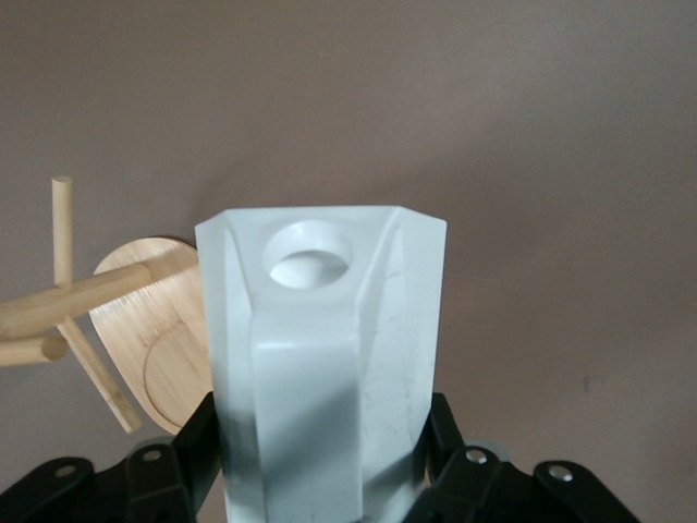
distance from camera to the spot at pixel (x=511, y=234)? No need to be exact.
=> 45 centimeters.
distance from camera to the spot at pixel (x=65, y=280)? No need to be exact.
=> 27 centimeters.
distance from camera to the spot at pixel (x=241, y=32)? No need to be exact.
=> 40 centimeters.
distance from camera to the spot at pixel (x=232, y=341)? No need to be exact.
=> 12 centimeters.
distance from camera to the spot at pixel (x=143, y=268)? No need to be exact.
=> 40 centimeters.
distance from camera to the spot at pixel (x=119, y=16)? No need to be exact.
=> 39 centimeters.
